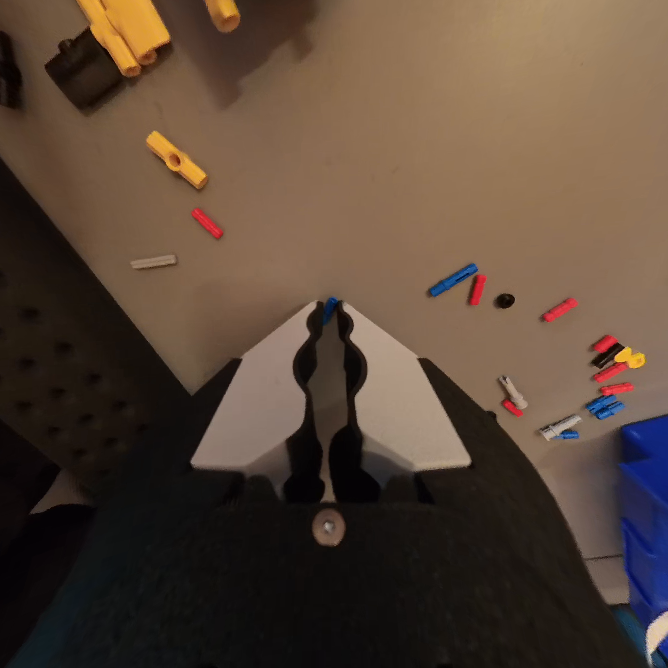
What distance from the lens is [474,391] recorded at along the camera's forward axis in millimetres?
176

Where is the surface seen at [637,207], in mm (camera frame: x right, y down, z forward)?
(133, -55, 123)

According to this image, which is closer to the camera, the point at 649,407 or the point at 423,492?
the point at 423,492

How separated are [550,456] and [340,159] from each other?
0.24m

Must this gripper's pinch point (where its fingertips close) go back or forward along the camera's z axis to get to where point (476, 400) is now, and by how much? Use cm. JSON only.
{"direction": "forward", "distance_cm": 2.7}

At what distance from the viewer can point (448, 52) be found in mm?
102

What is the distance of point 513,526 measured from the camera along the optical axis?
0.174 feet

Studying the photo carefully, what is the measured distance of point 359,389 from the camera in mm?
89

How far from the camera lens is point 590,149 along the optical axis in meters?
0.11

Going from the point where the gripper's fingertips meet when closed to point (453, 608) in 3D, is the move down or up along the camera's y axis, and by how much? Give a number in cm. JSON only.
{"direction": "down", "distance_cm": 5.5}

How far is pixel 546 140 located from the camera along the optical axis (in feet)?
0.37

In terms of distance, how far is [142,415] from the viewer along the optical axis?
0.17 m

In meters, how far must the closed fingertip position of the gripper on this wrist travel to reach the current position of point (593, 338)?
0.14

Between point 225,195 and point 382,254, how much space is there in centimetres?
7.9

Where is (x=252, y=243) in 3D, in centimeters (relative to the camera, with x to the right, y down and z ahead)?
(-4.1, -4.5, 14.0)

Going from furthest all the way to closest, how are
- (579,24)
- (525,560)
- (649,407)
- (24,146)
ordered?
(649,407) > (24,146) > (579,24) > (525,560)

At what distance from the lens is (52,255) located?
5.39 inches

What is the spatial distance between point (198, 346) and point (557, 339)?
0.681 feet

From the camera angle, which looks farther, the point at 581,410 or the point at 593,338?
the point at 581,410

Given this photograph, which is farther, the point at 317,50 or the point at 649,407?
the point at 649,407

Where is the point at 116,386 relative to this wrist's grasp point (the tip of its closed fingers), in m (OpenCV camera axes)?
(-0.127, 0.046, 0.012)

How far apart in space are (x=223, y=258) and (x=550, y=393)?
8.16 inches

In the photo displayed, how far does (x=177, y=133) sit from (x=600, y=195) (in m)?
0.18

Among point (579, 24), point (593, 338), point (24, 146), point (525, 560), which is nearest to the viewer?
point (525, 560)

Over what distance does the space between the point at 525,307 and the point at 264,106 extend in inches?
6.09

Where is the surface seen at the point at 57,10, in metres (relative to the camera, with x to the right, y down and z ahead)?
(-0.101, -0.118, 0.102)

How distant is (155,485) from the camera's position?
6.0cm
